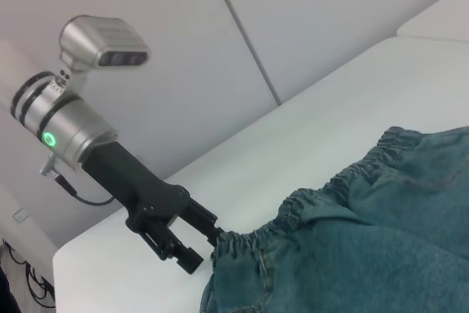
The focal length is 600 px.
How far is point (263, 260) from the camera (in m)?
0.563
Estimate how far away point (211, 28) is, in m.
0.824
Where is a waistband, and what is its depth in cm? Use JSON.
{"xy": [329, 196], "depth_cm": 59.3}
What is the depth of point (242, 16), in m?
0.835
